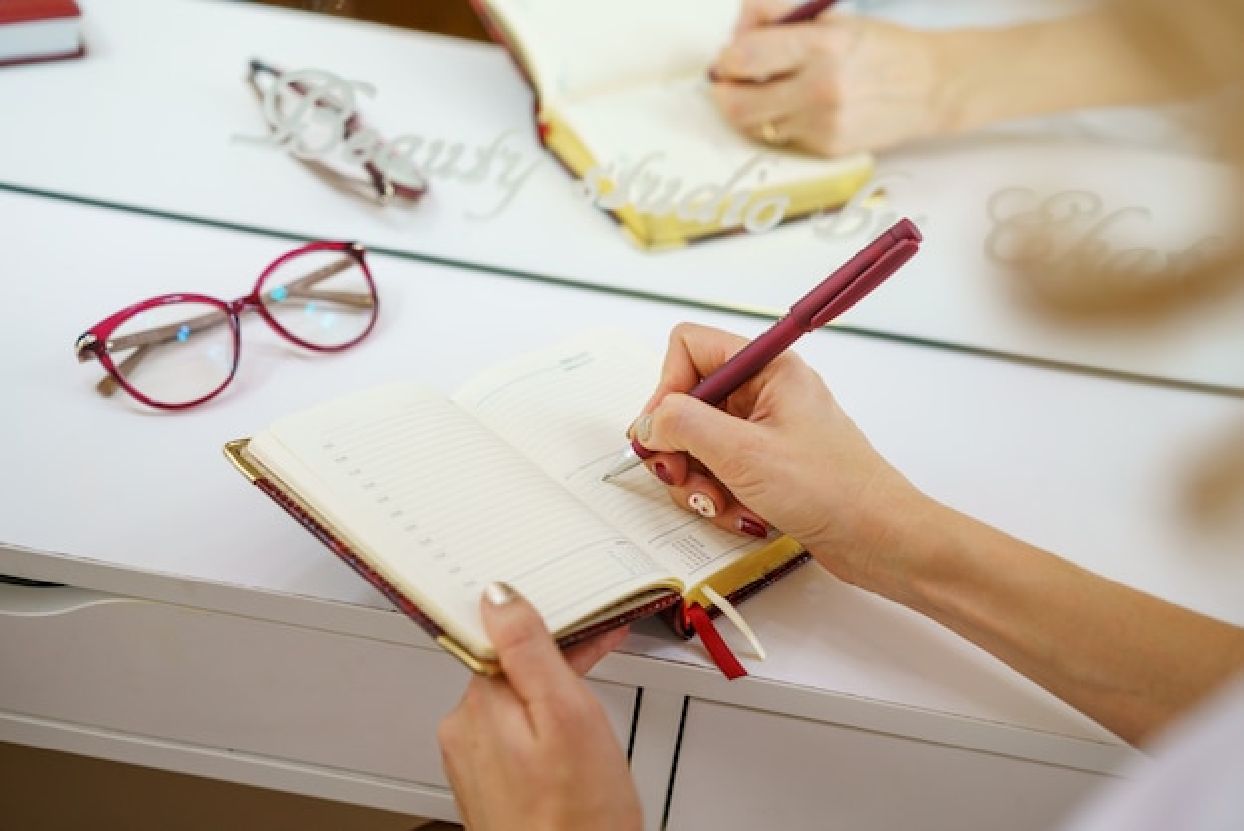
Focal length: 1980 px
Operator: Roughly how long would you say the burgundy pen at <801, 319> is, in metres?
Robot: 0.142
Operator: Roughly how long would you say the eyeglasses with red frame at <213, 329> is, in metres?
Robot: 0.123
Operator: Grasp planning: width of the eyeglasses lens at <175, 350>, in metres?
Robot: 0.050
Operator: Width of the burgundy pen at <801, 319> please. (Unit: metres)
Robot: 0.010
